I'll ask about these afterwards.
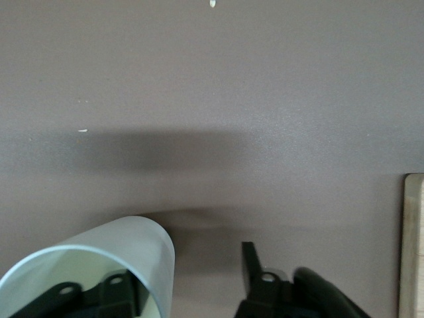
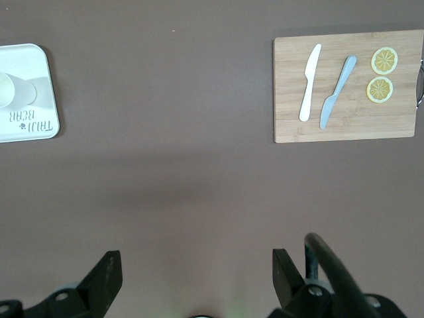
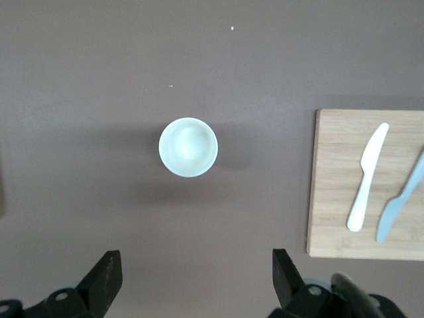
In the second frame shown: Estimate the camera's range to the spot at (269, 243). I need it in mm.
approximately 669 mm
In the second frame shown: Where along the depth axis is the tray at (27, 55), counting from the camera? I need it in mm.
approximately 600 mm
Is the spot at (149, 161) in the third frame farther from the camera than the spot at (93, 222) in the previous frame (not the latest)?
no
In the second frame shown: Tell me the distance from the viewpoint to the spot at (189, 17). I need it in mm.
approximately 583 mm
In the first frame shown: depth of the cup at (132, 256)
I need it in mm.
approximately 112 mm
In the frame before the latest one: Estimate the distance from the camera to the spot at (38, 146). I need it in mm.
approximately 639 mm
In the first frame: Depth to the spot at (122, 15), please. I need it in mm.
approximately 177 mm
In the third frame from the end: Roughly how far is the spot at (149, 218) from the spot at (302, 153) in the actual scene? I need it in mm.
approximately 118 mm
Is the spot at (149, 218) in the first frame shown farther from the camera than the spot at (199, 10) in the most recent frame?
no
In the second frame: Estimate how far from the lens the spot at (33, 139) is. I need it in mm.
approximately 634 mm
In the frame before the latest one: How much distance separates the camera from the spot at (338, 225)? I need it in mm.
approximately 657 mm
